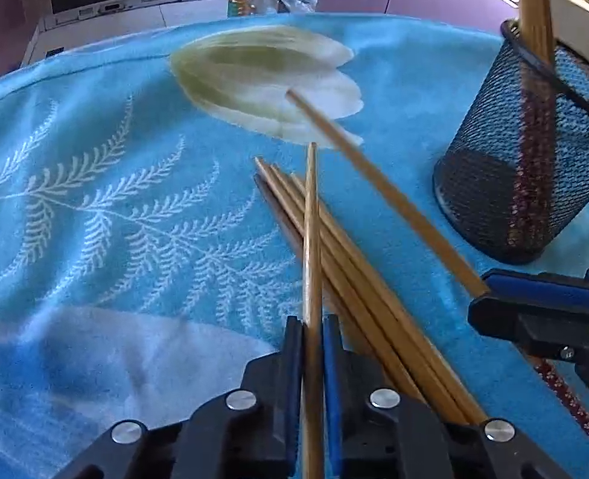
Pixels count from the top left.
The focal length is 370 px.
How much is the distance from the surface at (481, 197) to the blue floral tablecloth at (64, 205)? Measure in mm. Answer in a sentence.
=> The direct distance between the surface at (481, 197) and the blue floral tablecloth at (64, 205) works out to 193 millimetres.
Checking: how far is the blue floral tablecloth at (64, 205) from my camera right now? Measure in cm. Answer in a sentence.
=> In this image, the depth of the blue floral tablecloth at (64, 205) is roughly 14.4 centimetres.
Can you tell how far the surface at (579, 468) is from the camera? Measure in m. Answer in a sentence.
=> The distance between the lens and the surface at (579, 468) is 0.107 metres.
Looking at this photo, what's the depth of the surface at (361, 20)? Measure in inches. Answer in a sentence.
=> Looking through the camera, the surface at (361, 20) is about 10.9 inches away.
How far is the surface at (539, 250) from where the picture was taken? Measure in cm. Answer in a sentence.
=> The distance from the camera to the surface at (539, 250) is 16.8 centimetres.
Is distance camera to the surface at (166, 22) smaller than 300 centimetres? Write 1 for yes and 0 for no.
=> 1
